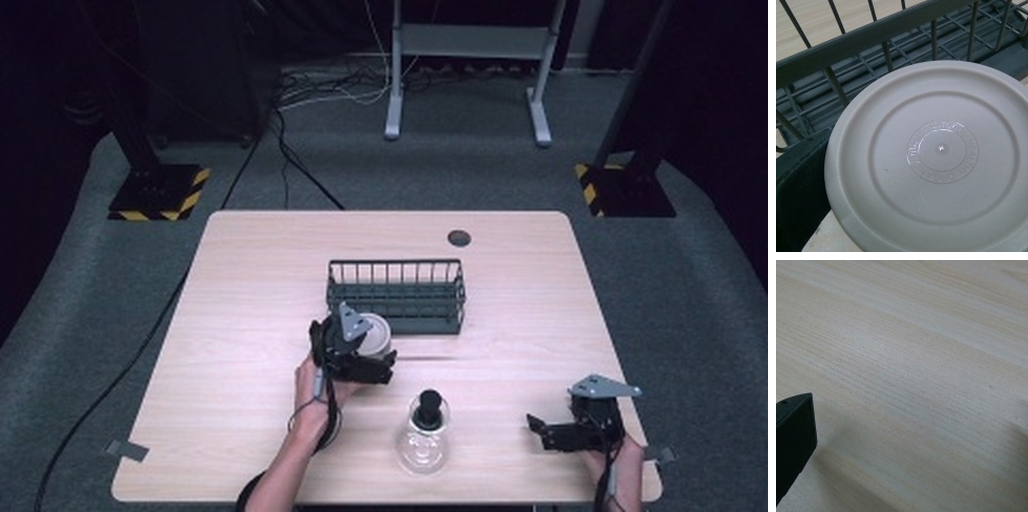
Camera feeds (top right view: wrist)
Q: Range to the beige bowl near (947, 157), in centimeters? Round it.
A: It's about 8 cm away.
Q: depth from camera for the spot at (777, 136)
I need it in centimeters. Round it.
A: Roughly 21 cm from the viewpoint.
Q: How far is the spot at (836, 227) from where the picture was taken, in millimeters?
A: About 154 mm.
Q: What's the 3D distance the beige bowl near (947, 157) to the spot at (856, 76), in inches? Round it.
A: roughly 5 in
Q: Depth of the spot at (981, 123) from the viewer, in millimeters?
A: Maybe 86 mm.
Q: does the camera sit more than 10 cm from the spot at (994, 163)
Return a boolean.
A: false
